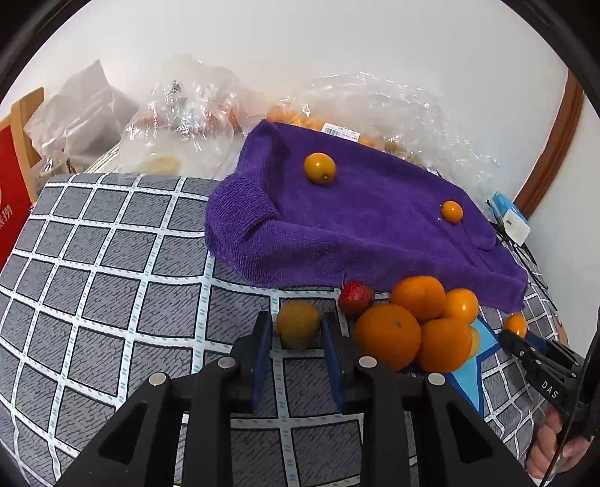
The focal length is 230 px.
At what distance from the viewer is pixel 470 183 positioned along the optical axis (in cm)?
37.1

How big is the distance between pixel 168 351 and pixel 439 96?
22.16 inches

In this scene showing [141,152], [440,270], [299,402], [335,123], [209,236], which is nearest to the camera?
[299,402]

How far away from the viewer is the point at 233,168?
220 millimetres

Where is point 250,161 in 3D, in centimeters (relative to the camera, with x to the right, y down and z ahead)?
(-3.6, -7.7, 16.6)

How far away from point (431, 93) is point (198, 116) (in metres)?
0.430

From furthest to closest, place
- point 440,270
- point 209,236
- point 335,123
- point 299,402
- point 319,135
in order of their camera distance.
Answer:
point 335,123, point 319,135, point 440,270, point 209,236, point 299,402

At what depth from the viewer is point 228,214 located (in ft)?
0.365

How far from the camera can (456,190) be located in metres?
0.301

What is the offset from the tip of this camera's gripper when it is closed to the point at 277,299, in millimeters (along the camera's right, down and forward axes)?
(-11, -11, 6)

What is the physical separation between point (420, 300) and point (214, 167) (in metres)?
0.219

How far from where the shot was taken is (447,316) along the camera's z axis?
131 millimetres

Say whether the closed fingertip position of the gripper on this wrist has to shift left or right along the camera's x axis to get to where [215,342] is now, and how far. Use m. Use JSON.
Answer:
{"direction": "left", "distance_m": 0.041}

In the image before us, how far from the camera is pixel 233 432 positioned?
0.266 ft

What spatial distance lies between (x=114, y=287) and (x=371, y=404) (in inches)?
5.77

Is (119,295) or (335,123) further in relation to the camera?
(335,123)

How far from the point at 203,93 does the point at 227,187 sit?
217 mm

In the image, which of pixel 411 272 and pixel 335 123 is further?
pixel 335 123

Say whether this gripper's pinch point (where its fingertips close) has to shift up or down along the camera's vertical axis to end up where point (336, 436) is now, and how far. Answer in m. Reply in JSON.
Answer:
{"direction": "down", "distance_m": 0.054}

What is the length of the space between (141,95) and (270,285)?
509mm

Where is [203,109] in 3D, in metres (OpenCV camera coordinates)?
(-0.113, -0.184, 0.220)

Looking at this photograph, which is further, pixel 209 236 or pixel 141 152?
pixel 141 152

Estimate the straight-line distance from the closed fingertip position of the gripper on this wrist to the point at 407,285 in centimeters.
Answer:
7.3

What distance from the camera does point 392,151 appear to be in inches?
13.18

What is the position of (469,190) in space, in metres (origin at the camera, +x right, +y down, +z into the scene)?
(0.371, -0.149, 0.375)

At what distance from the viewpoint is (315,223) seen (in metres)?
0.182

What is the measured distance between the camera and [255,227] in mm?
114
